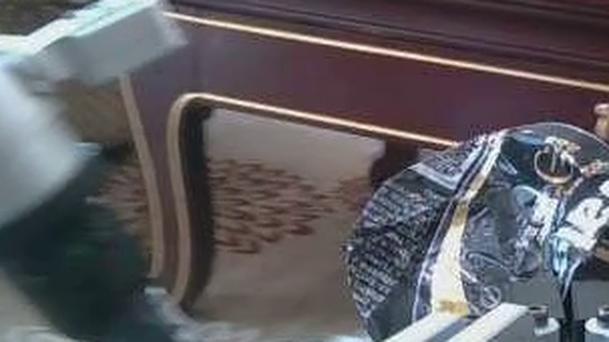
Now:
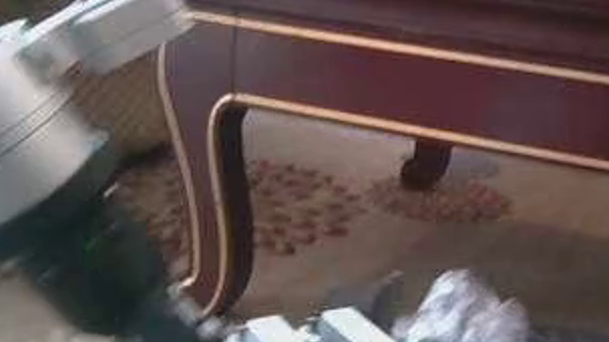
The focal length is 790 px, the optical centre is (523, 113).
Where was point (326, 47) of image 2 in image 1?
[289, 46]
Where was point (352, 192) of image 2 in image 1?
[319, 191]
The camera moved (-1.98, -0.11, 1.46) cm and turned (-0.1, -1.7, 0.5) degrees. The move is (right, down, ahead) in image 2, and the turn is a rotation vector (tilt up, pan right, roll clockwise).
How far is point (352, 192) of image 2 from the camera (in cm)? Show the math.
Match in image 1: (319, 191)
Lens distortion: small
With the camera's turn undone = (319, 191) rotated by (0.1, 1.7, -0.5) degrees = (345, 191)
Parallax in x = 345 − 352 = -7 px, too small to triangulate
Estimated depth ≈ 161.0 cm
